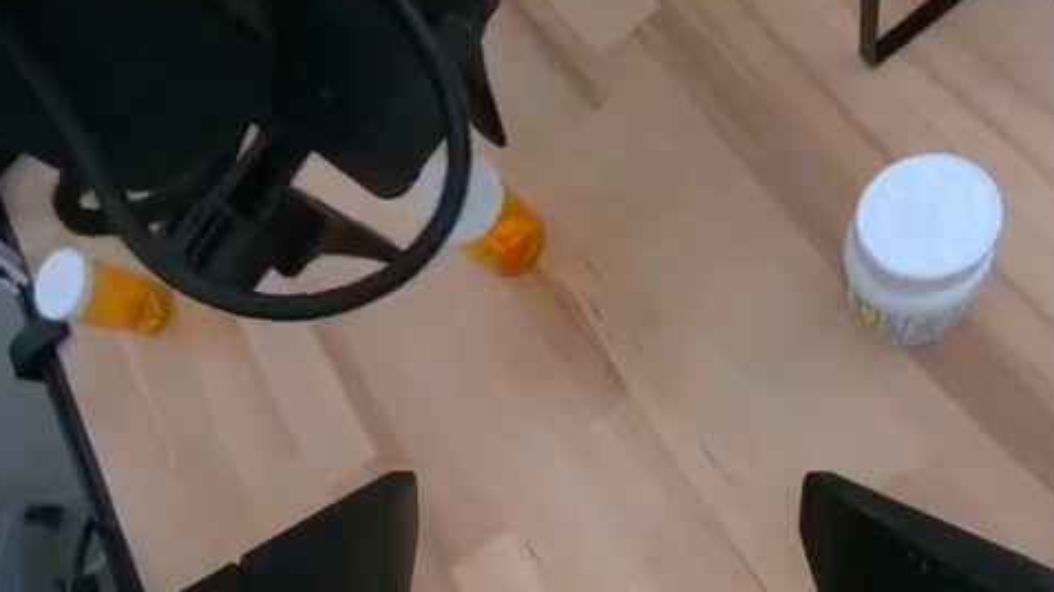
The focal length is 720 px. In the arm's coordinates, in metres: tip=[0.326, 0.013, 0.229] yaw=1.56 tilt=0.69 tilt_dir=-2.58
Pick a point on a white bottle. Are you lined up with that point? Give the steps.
White bottle: at (924, 228)
Spot straight below the gripper: (789, 513)
Gap right in the picture: about 0.058 m
Gap up in the picture: about 0.090 m
Picture right, in the arm's axes = (cos(yaw), sin(yaw)) = (cos(1.56), sin(1.56)) = (0.011, 1.000)
Picture up, in the arm's axes = (-sin(yaw), cos(yaw)) = (-1.000, 0.011)
Move = gap right * picture right + gap up * picture up = 0.058 * (0.011, 1.000) + 0.090 * (-1.000, 0.011) = (-0.089, 0.059) m
Goal = tip + move = (0.326, 0.013) + (-0.089, 0.059) = (0.237, 0.072) m
Distance to move = sqrt((-0.089)^2 + 0.059^2) = 0.107 m
Lined up (within 0.02 m)? 0.107 >= 0.02, so no
